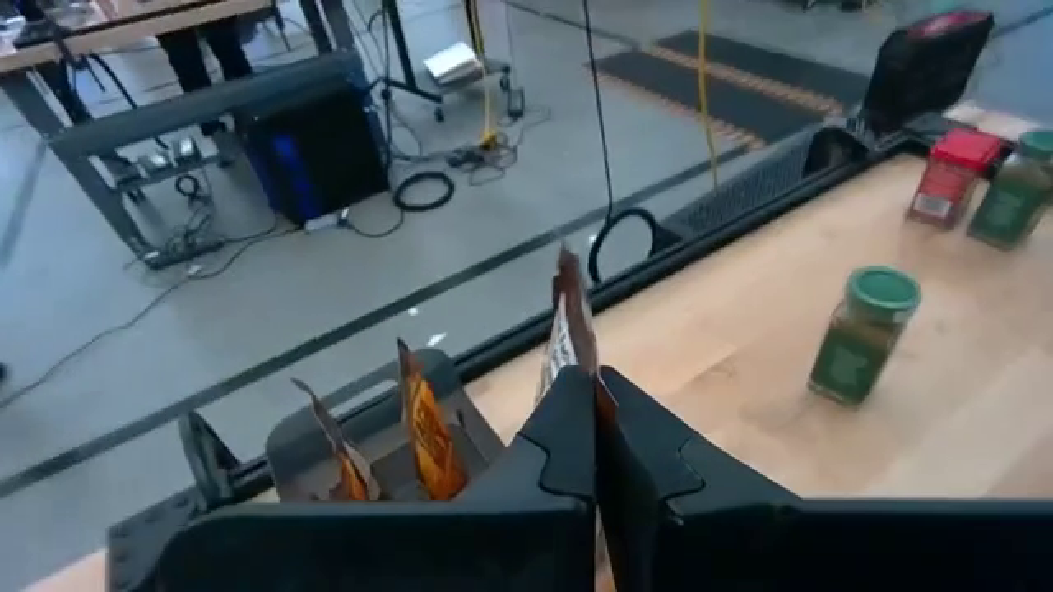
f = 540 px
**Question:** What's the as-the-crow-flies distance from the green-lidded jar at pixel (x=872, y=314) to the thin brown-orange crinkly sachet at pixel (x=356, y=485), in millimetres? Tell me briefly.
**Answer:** approx 351 millimetres

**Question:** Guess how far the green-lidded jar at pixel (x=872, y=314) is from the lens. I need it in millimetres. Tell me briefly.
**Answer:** 354 millimetres, roughly.

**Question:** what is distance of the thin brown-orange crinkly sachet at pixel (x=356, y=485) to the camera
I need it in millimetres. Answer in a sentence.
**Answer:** Its depth is about 320 millimetres.

